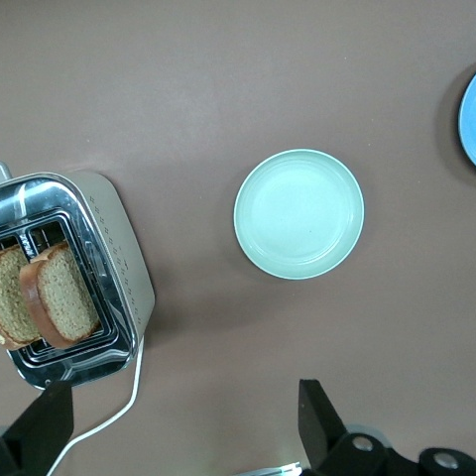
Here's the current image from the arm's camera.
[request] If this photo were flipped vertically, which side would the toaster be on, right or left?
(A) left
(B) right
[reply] A
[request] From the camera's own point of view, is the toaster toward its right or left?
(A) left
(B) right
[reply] A
